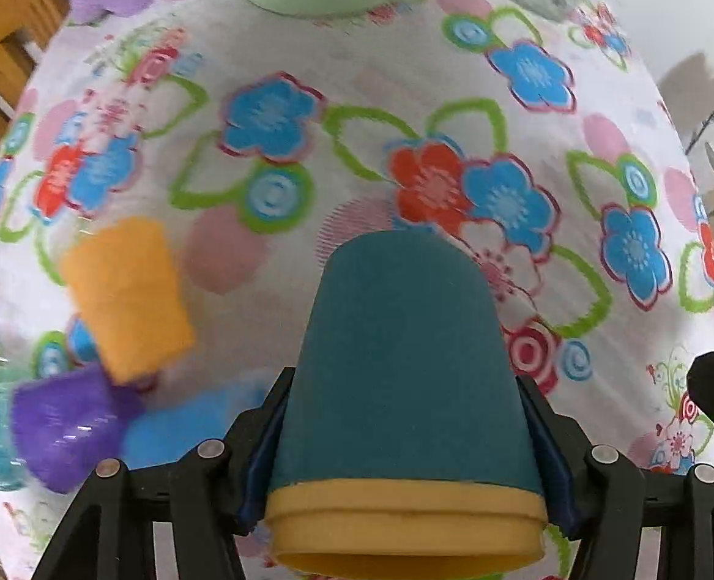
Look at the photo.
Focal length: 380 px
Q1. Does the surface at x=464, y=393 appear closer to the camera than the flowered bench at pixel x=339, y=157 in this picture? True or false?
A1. true

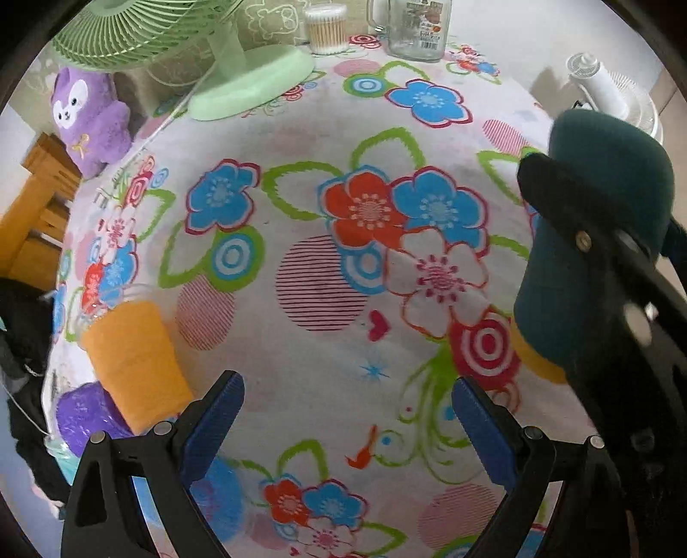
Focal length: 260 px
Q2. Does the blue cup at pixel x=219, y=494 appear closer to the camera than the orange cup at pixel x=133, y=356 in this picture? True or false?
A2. false

